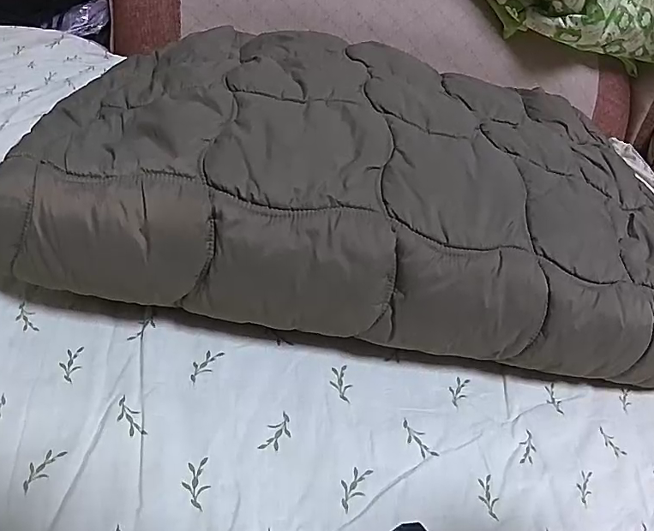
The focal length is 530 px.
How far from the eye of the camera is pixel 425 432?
28.3 cm

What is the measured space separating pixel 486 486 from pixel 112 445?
20.1 cm

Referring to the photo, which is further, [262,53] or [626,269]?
[262,53]

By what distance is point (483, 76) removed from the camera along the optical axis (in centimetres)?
71.2

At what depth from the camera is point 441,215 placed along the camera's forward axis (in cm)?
28.8

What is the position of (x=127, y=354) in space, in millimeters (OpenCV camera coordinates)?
(-112, 49, 277)

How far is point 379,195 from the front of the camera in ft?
0.939

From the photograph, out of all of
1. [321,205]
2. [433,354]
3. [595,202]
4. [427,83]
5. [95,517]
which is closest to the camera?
[95,517]

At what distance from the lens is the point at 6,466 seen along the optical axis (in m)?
0.205

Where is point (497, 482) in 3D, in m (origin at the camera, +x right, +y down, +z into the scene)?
(0.101, 0.113, 0.267)

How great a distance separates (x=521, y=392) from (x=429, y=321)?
0.100m

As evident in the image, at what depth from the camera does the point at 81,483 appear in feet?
0.690

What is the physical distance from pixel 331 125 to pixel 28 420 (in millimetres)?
237

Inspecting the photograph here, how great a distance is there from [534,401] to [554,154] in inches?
7.49

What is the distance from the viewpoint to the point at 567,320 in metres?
0.297

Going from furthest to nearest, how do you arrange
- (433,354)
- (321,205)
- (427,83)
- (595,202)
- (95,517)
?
(427,83) → (595,202) → (433,354) → (321,205) → (95,517)

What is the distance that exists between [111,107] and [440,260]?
22.5cm

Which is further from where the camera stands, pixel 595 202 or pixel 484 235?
pixel 595 202

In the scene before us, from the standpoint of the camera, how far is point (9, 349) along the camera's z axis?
0.853 feet

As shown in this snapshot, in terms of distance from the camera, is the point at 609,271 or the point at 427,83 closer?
the point at 609,271

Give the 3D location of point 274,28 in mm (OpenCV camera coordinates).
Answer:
(-51, -319, 656)

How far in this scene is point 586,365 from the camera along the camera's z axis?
0.317 metres

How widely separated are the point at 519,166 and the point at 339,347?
0.593 ft
